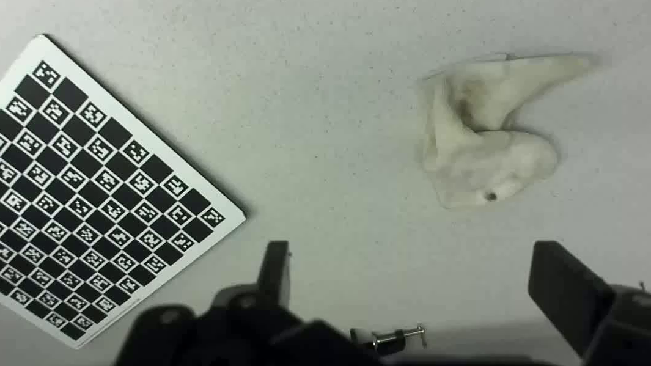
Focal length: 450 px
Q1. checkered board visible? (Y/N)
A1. Y

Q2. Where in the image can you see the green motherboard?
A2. Can't see any green motherboard

